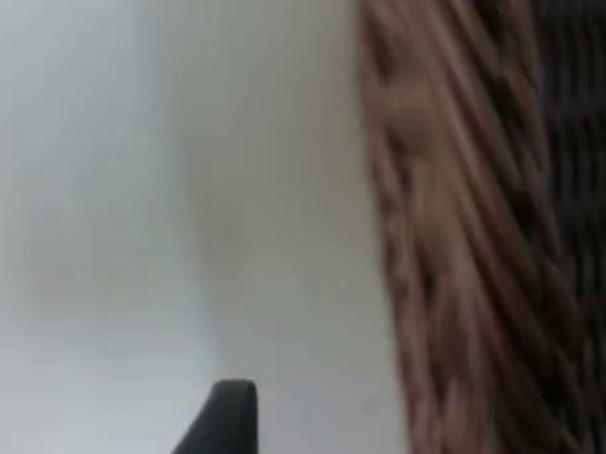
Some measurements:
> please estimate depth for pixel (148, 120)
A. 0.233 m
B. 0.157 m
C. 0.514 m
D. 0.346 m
B.
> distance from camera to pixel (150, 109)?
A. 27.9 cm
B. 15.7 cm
B.
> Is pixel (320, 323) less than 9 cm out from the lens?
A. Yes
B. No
B.
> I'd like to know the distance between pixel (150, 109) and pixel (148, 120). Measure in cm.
0.2 cm
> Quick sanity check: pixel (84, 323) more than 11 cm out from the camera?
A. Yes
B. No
A.
